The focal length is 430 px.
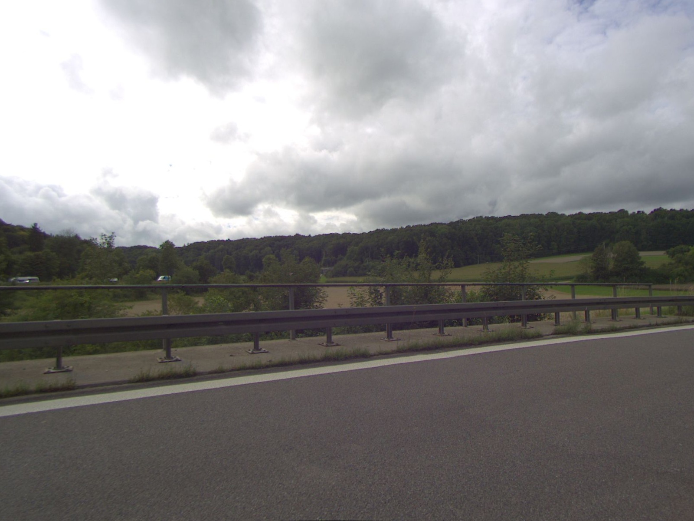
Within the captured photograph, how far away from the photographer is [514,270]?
15307mm

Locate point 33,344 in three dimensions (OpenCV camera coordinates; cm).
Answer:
(-370, 95, 494)

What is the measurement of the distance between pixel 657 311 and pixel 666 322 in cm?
333

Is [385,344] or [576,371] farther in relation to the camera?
[385,344]

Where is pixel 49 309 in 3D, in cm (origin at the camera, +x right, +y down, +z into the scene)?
(-2141, 342, 3015)

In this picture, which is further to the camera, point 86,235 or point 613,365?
point 86,235

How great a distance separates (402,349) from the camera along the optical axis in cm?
712

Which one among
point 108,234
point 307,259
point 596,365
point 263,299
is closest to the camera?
point 596,365

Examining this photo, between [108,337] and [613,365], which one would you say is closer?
[108,337]

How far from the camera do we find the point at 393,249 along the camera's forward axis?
15.3 metres

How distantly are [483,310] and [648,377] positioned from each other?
3.51 m

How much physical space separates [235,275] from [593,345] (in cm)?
1770

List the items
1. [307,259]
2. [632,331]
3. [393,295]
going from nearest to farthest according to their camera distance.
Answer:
[632,331] < [393,295] < [307,259]

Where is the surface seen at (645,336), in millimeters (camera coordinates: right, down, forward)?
(6290, 1548, 9172)

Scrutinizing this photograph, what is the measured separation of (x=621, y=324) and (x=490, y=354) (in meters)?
6.09

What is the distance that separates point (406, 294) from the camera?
1482 cm

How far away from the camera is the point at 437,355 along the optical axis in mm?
6785

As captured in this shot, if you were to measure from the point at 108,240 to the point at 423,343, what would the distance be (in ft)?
98.2

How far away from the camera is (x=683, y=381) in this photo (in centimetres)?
562

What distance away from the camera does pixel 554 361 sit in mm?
6532

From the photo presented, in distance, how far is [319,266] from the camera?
1908cm

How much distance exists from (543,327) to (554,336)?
3.19ft

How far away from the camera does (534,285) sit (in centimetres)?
1418
